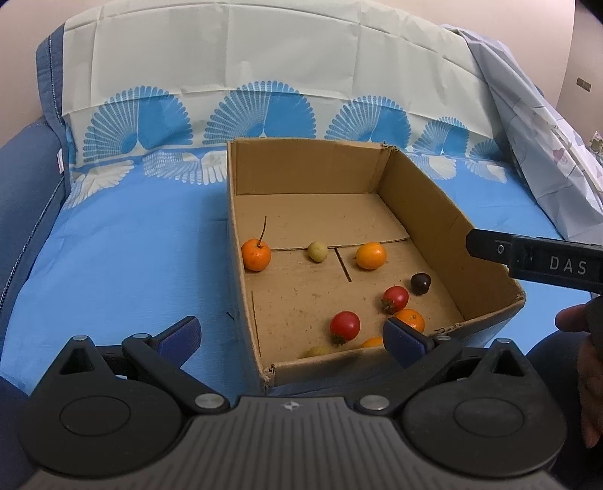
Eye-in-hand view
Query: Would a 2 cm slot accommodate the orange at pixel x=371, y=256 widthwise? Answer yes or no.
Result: No.
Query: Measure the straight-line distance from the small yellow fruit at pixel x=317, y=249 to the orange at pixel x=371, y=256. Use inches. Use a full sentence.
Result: Taking depth into account, the small yellow fruit at pixel x=317, y=249 and the orange at pixel x=371, y=256 are 2.8 in apart.
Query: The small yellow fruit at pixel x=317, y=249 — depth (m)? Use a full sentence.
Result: The distance from the camera to the small yellow fruit at pixel x=317, y=249 is 0.365 m.
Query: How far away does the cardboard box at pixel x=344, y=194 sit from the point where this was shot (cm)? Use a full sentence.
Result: The estimated depth of the cardboard box at pixel x=344, y=194 from the camera is 49.2 cm.
